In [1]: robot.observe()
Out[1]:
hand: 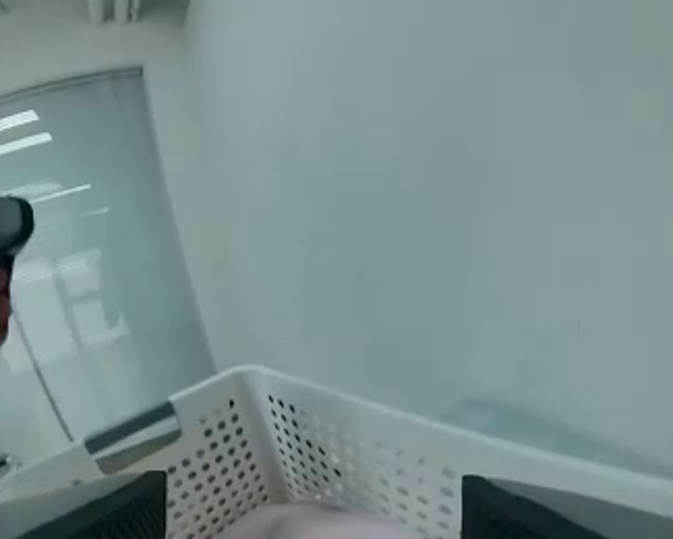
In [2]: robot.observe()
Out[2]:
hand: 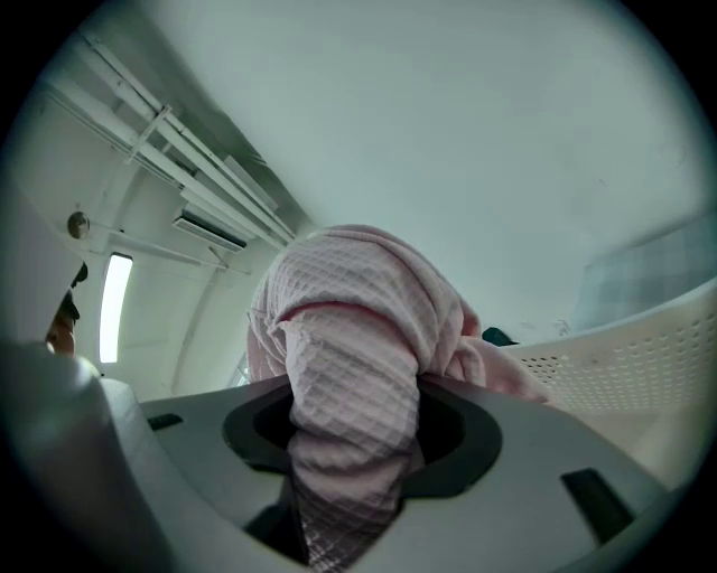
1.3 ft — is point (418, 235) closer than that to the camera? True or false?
False
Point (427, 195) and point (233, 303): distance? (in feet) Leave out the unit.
9.4
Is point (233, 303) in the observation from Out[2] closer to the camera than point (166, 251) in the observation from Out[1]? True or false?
False
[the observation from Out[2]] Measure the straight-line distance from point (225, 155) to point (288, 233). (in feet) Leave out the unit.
4.0
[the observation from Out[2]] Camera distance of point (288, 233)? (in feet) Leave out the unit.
6.9
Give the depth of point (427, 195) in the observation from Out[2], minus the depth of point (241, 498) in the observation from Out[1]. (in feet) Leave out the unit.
0.9
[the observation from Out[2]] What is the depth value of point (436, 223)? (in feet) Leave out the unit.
2.2
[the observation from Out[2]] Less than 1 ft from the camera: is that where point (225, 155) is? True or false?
False
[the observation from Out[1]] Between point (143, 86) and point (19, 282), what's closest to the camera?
point (19, 282)
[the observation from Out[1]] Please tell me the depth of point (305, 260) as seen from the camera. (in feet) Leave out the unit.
3.4
